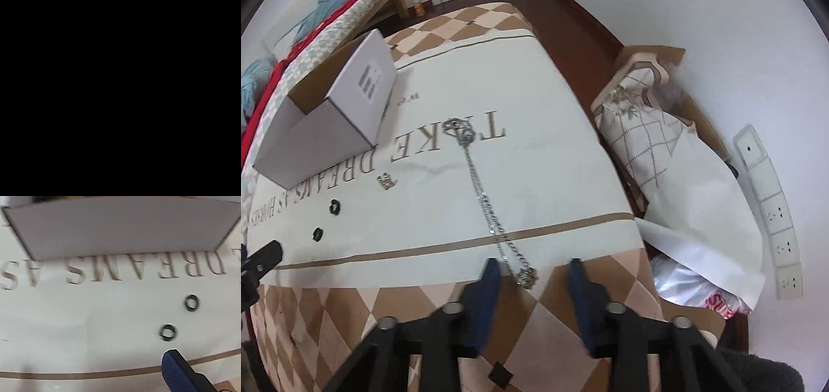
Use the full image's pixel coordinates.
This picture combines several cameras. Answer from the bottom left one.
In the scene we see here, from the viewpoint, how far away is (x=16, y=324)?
0.153 meters

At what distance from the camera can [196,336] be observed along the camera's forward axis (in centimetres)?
16.4

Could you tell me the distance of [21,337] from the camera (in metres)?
0.150

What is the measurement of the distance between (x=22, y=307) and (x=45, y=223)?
7.3 centimetres

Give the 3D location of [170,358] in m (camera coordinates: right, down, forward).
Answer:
(0.029, 0.035, 0.109)

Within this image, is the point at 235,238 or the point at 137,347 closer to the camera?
the point at 137,347

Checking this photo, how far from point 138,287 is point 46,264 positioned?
0.268 ft

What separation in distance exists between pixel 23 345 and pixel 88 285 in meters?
0.071

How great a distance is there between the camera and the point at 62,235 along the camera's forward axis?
144 mm

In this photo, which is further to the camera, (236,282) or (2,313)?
(236,282)

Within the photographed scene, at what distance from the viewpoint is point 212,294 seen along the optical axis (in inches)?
7.03

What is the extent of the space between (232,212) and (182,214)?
0.147 ft

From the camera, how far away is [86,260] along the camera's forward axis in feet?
0.582

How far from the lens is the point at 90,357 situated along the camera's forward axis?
15.1cm

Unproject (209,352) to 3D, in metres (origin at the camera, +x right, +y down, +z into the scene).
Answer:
(0.077, 0.048, 0.161)

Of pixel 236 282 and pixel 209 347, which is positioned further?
pixel 236 282

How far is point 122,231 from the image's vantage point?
150 millimetres
